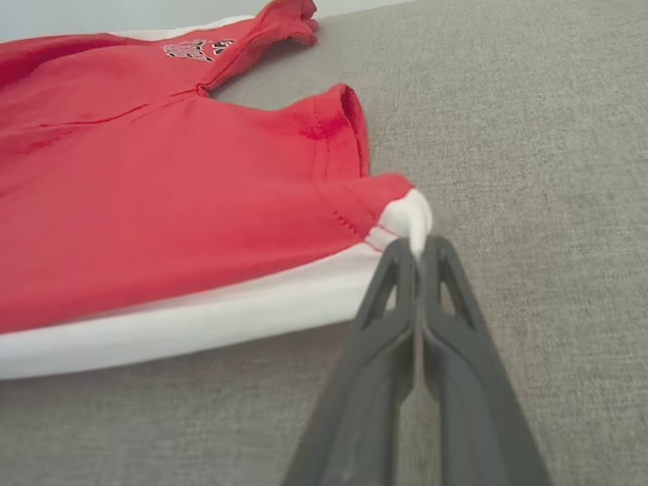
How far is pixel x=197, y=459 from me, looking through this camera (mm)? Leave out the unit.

146

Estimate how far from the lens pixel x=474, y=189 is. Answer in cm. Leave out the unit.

17.9

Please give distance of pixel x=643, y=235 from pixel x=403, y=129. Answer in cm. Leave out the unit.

11.1

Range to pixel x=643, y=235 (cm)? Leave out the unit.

14.2

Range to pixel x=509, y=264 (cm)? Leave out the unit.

15.2

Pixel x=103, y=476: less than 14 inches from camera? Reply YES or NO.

YES.

